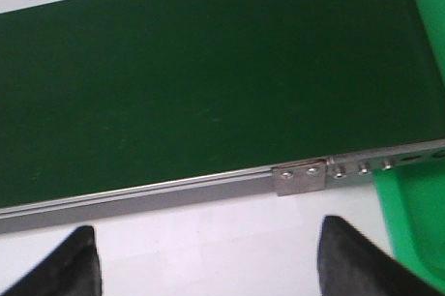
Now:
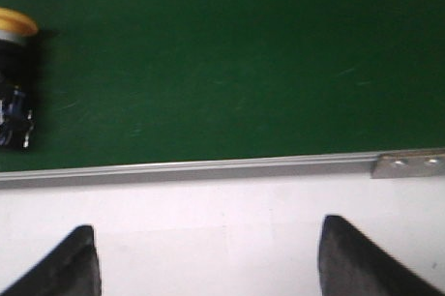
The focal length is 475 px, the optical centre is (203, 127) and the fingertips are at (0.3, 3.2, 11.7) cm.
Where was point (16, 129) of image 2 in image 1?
out of view
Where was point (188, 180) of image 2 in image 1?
[124, 214]
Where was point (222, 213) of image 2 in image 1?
[157, 240]
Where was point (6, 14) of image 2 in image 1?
out of view
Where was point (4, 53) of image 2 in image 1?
out of view
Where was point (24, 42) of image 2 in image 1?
out of view
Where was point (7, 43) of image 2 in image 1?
out of view
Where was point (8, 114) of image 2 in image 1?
out of view
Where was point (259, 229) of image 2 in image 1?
[190, 251]
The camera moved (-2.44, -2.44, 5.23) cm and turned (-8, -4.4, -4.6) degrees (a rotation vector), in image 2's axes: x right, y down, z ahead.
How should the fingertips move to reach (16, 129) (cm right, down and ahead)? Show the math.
Match in image 1: out of view, so can't triangulate
Depth by eye ≈ 27.2 cm
Right of the camera = (x - centre x) × depth / focal length = (16 - 203) × 27.2 / 475 = -10.7 cm
Down from the camera = (y - centre y) × depth / focal length = (129 - 127) × 27.2 / 475 = 0.1 cm
Offset = (right, down, depth) - fingertips = (-10.7, 0.1, 27.2) - (0.3, 3.2, 11.7) = (-11.0, -3.1, 15.5) cm
Between the fingers? no
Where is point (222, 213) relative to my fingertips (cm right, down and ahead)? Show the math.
Match in image 1: (157, 240)
Lens distortion: small
Corrected for the turn = (157, 240) rotated by (8, 4.4, 4.6) degrees = (188, 169)
Parallax in y = 169 - 213 = -44 px
Pixels from centre = 169 - 127 = 42 px
Depth = (focal length × move down - pixels from centre × move ahead) / parallax = (475 × (-2.44) - 42 × 5.23) / (-44) = (-1159 - 219.66) / (-44) = -1378.66 / (-44) = 31.3 cm
Right of the camera = (x - centre x) × depth / focal length = (222 - 203) × 31.3 / 475 = 1.3 cm
Down from the camera = (y - centre y) × depth / focal length = (213 - 127) × 31.3 / 475 = 5.7 cm
Offset = (right, down, depth) - fingertips = (1.3, 5.7, 31.3) - (0.3, 3.2, 11.7) = (1.0, 2.5, 19.6) cm
Between the fingers? no
